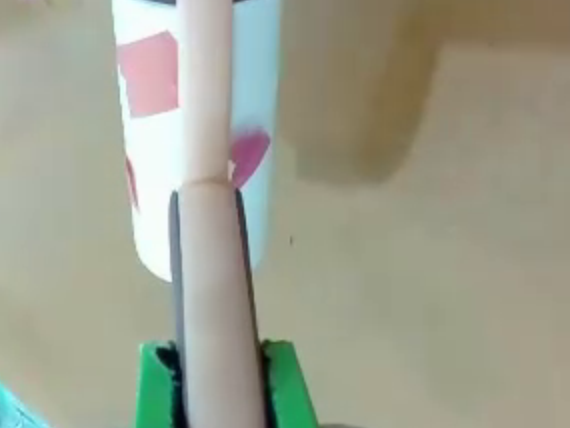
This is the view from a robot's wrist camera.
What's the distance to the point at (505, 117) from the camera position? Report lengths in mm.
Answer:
It's 228 millimetres away.
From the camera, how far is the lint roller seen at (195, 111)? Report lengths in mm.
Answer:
About 160 millimetres from the camera.
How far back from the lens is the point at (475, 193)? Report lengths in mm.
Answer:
It's roughly 247 millimetres from the lens.
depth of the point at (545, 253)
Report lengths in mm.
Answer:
Looks like 239 millimetres.
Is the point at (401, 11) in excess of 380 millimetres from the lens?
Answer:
Nope.
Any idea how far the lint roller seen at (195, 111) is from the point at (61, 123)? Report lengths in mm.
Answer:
Best guess: 241 millimetres.
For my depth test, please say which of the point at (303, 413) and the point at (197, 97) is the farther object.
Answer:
The farther one is the point at (197, 97).
